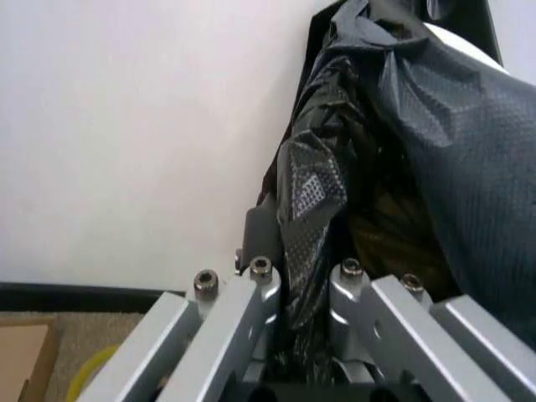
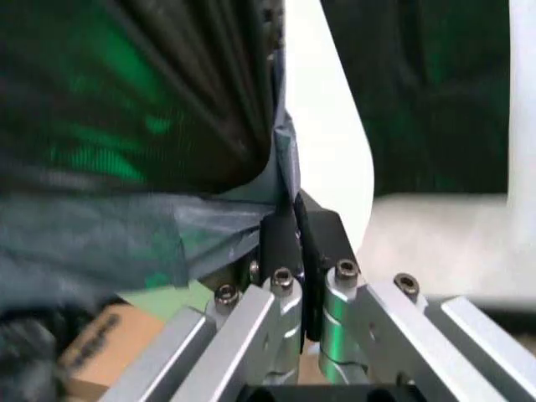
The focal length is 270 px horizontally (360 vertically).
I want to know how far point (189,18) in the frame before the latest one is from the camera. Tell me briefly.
That's 0.330 meters.
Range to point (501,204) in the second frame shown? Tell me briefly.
It's roughly 0.372 meters from the lens.
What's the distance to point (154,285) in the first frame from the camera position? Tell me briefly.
I'd say 0.521 meters.
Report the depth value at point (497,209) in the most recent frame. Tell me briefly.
0.376 meters from the camera.
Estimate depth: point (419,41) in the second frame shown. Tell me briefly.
Looks like 0.323 meters.
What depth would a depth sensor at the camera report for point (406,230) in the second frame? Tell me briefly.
Looks like 0.439 meters.
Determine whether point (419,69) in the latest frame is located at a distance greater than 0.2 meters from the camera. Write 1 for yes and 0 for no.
1
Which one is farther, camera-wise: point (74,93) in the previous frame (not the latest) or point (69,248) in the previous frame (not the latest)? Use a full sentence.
Point (69,248) in the previous frame (not the latest) is further away.
